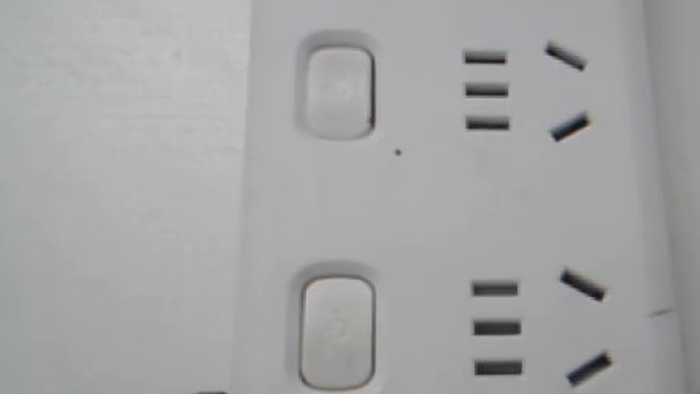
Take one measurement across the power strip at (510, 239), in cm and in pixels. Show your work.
True size ≈ 7.0 cm
Edges: (245, 239), (665, 239)
Size in the image = 665 - 245 = 420 px
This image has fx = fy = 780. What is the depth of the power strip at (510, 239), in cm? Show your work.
Depth = focal length · true size / size in the image = 780 · 7.0 / 420 = 13.0 cm
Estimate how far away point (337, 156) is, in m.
0.13
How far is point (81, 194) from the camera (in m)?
0.16
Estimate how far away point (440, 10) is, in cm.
14.3
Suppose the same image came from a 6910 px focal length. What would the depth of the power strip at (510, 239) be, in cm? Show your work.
Depth = focal length · true size / size in the image = 6910 · 7.0 / 420 = 115.2 cm
